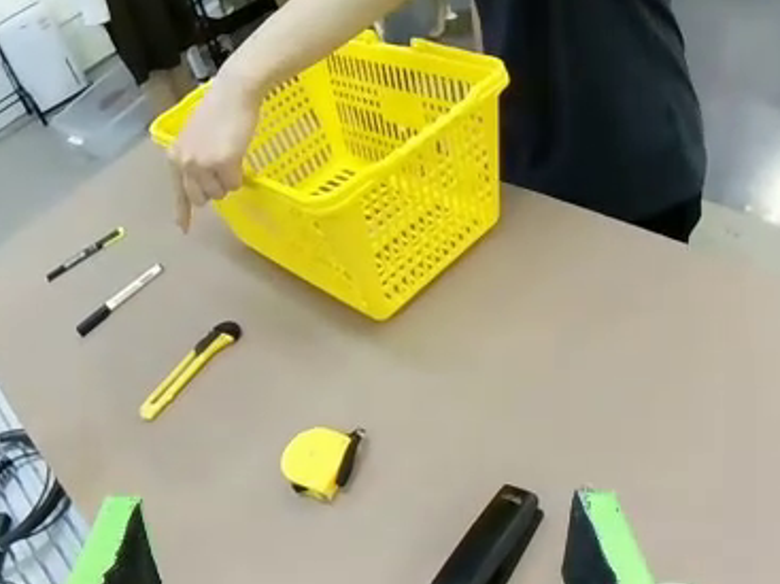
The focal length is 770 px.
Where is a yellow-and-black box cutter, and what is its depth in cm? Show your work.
Position in the image: (190, 370)
Opposite edges: (143, 416), (236, 323)
Apparent size = sqrt((236 - 143)^2 + (416 - 323)^2) = 132 px
Real size: about 14.4 cm
Distance = focal length * real size / apparent size = 770 * 14.4 / 132 = 84.0 cm
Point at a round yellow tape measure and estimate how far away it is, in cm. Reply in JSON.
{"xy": [315, 461], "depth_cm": 64.6}
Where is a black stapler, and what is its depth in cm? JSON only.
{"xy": [485, 557], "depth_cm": 50.9}
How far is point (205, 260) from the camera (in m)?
0.968
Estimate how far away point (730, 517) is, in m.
0.509
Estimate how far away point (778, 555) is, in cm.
47.1
